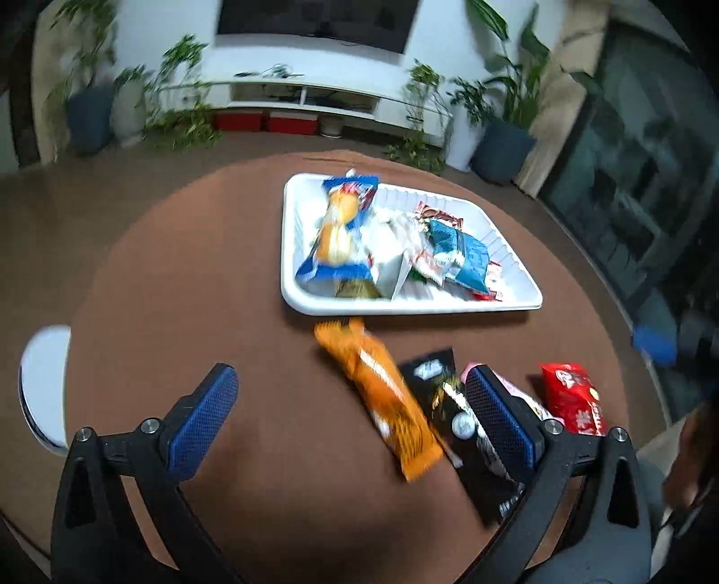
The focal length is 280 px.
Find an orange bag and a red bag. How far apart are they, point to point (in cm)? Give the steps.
Orange bag: pixel (365, 361), depth: about 20.5 cm
Red bag: pixel (573, 400), depth: about 19.4 cm
Offset in the image plane: about 21.0 cm
Depth offset = 20.5 - 19.4 = 1.1 cm
Total distance = sqrt(offset in the image plane^2 + depth offset^2) = sqrt(21.0^2 + 1.1^2) = 21.0 cm
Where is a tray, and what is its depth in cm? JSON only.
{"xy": [305, 199], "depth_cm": 35.3}
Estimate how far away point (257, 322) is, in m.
0.236
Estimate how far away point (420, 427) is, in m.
0.183
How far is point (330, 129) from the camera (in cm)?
204.1
